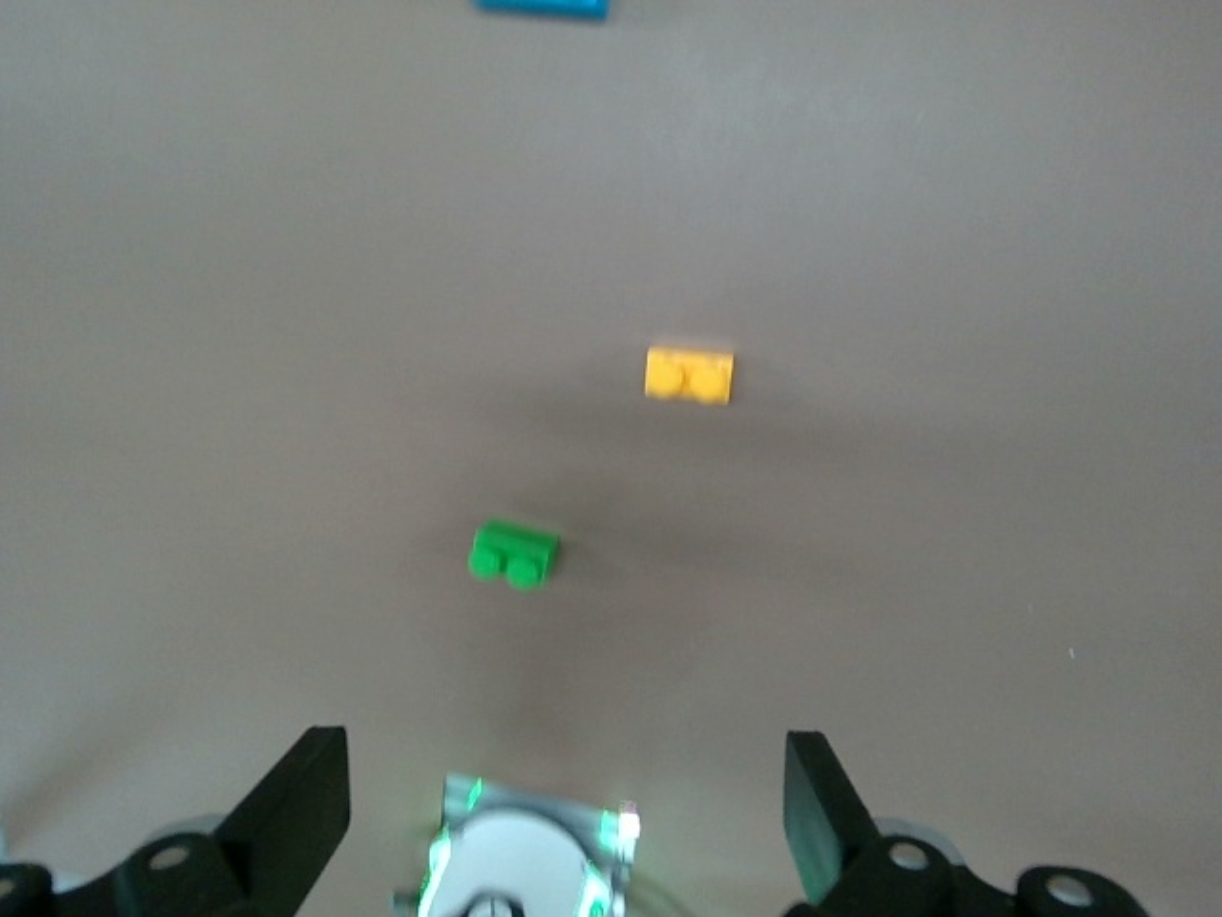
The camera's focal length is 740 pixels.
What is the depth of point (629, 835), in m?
0.716
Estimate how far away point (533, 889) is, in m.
0.661
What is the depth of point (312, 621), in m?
0.697
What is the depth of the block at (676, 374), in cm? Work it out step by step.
Physical size ~ 6.1 cm
Opposite edges: (645, 372), (731, 379)
Size in the image = sqrt((731 - 645)**2 + (379 - 372)**2) = 86 px
Depth = focal length * physical size / size in the image = 740 * 6.1 / 86 = 52.5 cm
